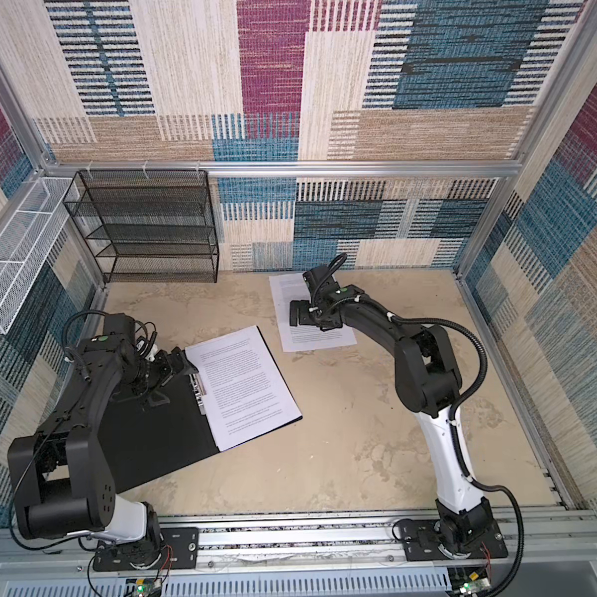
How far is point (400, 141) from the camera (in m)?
0.937
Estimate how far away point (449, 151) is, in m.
0.963
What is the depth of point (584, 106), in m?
0.780
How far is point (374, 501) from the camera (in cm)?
80.4
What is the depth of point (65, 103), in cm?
84.6
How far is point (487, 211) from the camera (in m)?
1.073
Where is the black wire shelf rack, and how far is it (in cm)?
(140, 226), 112.3 cm
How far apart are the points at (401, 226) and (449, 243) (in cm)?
18.2
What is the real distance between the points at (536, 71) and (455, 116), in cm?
16.8
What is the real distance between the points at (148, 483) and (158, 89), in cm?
86.4
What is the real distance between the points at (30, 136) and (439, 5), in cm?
91.2
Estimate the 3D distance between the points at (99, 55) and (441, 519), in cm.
111.5
